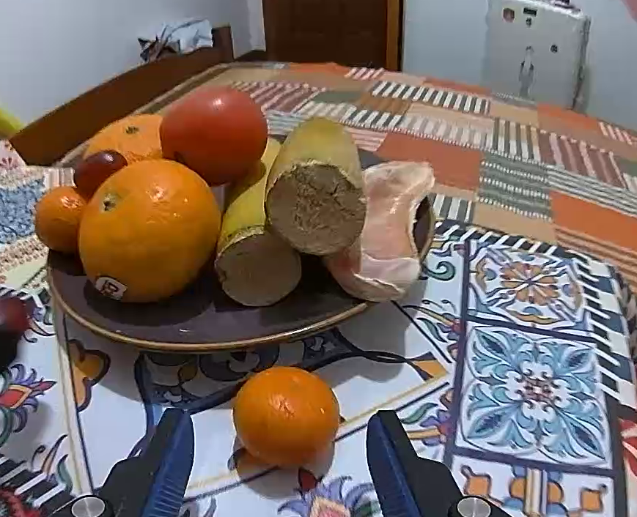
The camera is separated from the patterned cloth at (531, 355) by 18 centimeters.
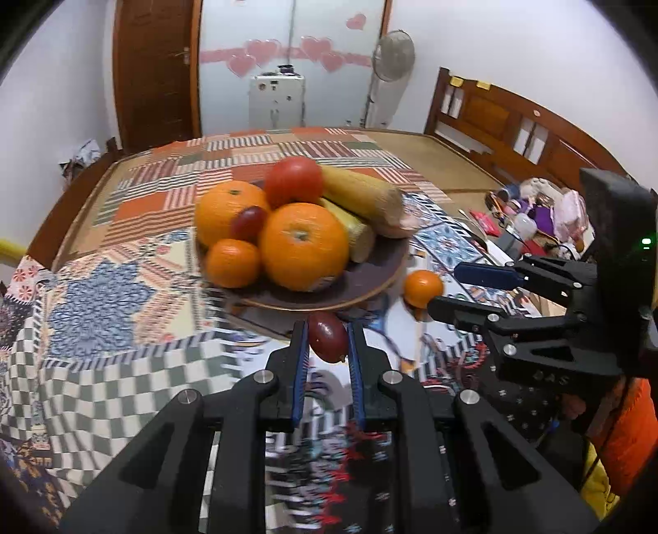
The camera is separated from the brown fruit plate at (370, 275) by 20 centimeters.
